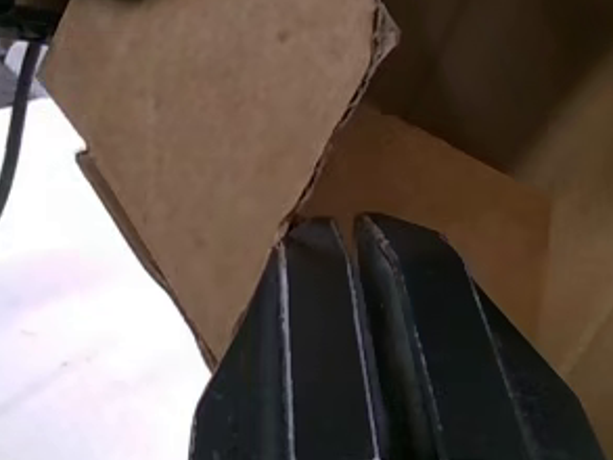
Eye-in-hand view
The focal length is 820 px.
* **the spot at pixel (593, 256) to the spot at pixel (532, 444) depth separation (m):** 0.068
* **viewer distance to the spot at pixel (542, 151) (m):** 0.147
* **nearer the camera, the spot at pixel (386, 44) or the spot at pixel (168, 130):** spot at pixel (386, 44)
